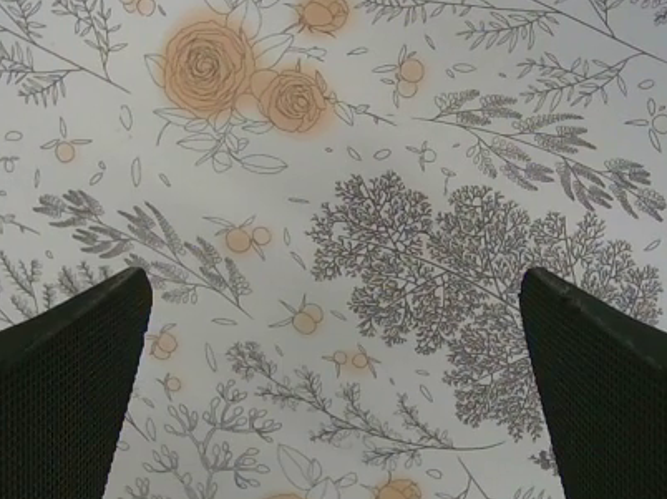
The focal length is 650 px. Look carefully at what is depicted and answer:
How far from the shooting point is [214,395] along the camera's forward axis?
31.0 cm

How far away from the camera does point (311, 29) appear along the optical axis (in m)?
0.273

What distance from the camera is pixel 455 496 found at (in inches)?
12.11

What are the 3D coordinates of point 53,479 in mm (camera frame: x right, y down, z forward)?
(-43, 36, 104)

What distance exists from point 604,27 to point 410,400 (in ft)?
0.595

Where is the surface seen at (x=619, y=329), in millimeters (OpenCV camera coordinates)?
(46, 13, 106)

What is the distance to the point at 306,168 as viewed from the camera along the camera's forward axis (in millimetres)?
285

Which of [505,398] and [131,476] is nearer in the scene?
[505,398]

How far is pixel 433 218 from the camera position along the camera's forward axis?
28.3cm

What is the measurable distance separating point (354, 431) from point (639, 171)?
0.559ft

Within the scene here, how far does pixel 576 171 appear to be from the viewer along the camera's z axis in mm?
273

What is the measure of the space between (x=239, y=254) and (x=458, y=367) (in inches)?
4.34

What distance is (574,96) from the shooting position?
26.7cm

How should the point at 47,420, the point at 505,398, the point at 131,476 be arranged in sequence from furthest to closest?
1. the point at 131,476
2. the point at 505,398
3. the point at 47,420

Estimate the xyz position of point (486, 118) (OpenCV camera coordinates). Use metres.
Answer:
(0.065, -0.056, 0.272)

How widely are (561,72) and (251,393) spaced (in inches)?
7.80

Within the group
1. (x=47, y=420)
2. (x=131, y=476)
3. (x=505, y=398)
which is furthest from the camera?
(x=131, y=476)

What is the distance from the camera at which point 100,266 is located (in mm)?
304

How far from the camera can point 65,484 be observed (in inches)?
4.26

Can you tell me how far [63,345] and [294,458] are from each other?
0.224 meters

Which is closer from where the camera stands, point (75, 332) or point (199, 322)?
point (75, 332)

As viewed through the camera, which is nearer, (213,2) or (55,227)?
(213,2)

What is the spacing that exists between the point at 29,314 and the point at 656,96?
29.8 centimetres
